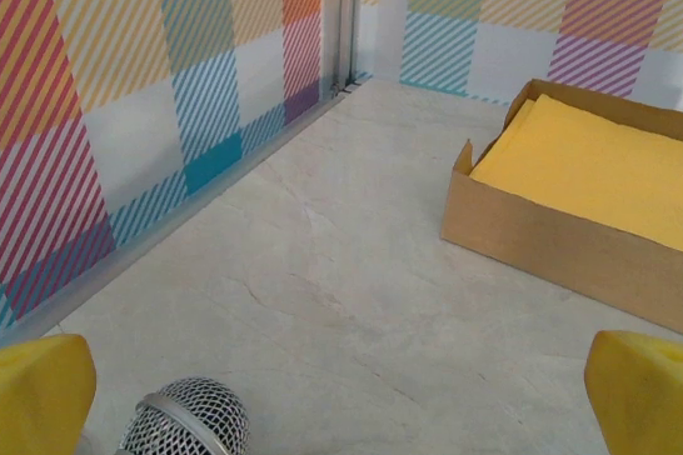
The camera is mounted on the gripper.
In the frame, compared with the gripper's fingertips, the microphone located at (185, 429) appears lower.
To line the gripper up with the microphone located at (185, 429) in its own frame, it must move 0.086 m down.
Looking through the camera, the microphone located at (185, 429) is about 0.175 m away.
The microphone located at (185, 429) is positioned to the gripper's left.
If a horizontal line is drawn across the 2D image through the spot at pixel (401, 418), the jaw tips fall above it.
